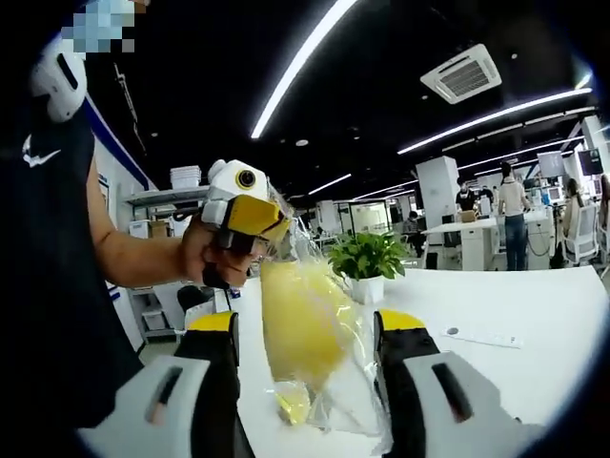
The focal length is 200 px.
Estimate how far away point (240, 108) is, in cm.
218.0
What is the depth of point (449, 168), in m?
4.344
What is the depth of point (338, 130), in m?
3.099
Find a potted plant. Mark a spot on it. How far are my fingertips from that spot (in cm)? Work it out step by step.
Where the fingertips would meet: pixel (323, 307), depth ≈ 12.8 cm
Potted plant: pixel (367, 258), depth ≈ 79.0 cm
Forward = object depth - fingertip depth = 79.0 - 12.8 = 66.2 cm
Right of the fingertips ≈ 23.8 cm
Down from the fingertips ≈ 7.8 cm
Total distance = √(forward² + right² + down²) = √(66.2² + 23.8² + 7.8²) = 70.8 cm
